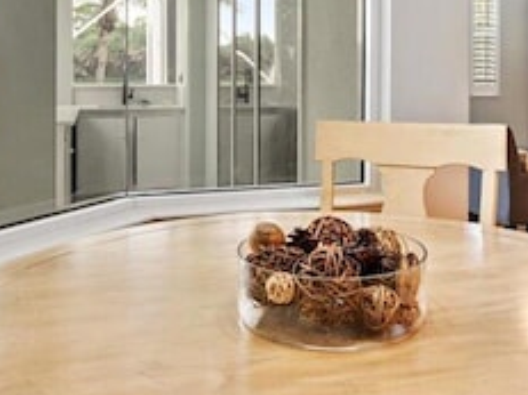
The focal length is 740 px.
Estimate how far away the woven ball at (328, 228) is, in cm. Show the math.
Edges: (307, 228), (354, 230)
Physical size ≈ 6.3 cm
Size in the image = √((354 - 307)² + (230 - 228)²) = 47 px
Depth = focal length × physical size / size in the image = 740 × 6.3 / 47 = 99.2 cm
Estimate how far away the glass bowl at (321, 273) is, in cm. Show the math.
Edges: (240, 280), (422, 280)
Physical size ≈ 21.7 cm
Size in the image = 422 - 240 = 182 px
Depth = focal length × physical size / size in the image = 740 × 21.7 / 182 = 88.2 cm
